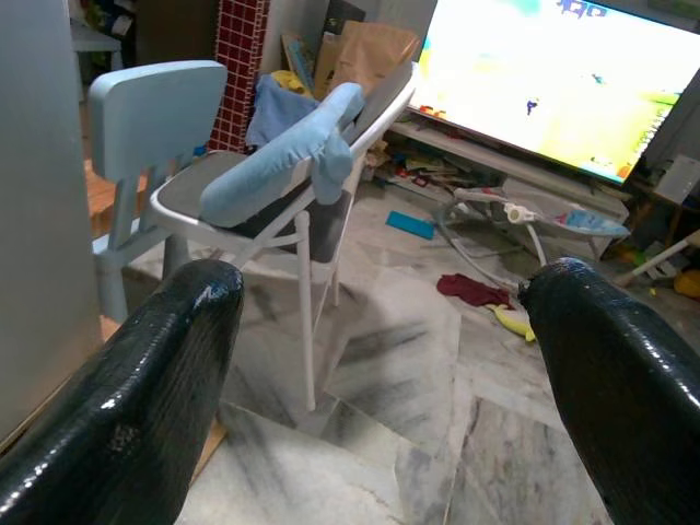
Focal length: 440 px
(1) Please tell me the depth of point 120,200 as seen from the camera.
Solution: approximately 82.5 cm
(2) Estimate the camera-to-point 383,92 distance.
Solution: approximately 85.3 cm
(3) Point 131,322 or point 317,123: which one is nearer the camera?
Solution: point 131,322
